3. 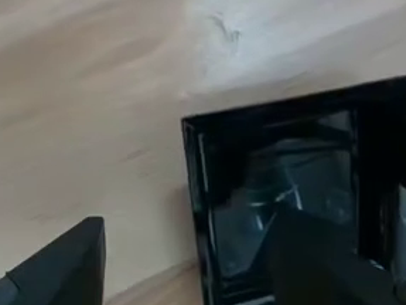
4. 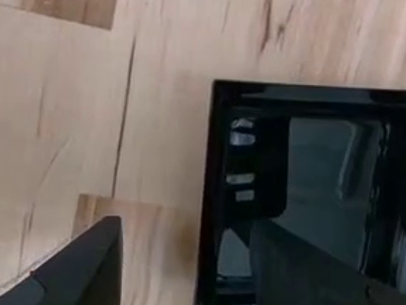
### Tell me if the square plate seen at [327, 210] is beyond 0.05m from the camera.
Yes

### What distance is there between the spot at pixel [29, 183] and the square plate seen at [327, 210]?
0.07m

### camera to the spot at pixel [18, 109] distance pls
0.10m

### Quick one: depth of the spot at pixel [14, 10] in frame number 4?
0.10m

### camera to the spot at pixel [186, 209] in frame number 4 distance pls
0.12m

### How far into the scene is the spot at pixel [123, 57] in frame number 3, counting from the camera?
0.11m

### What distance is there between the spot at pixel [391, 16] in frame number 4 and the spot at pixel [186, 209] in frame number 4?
0.07m

